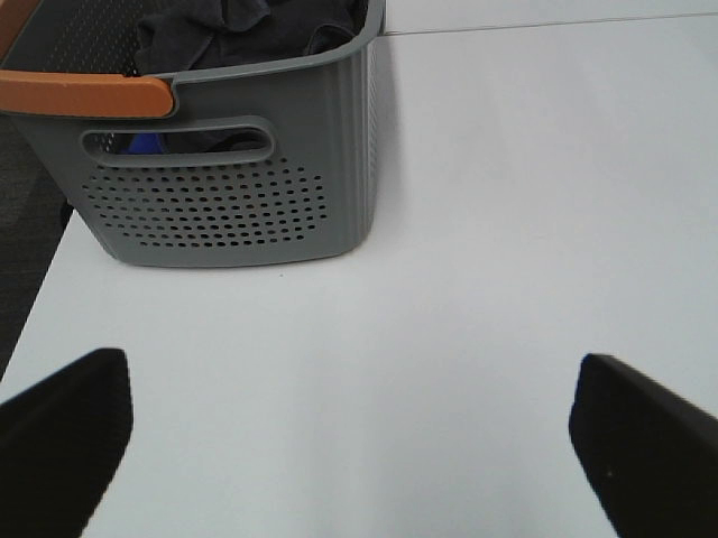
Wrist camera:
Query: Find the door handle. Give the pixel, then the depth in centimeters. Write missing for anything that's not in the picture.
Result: missing
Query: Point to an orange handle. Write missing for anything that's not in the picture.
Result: (90, 94)
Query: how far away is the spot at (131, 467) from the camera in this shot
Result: 36.9 centimeters
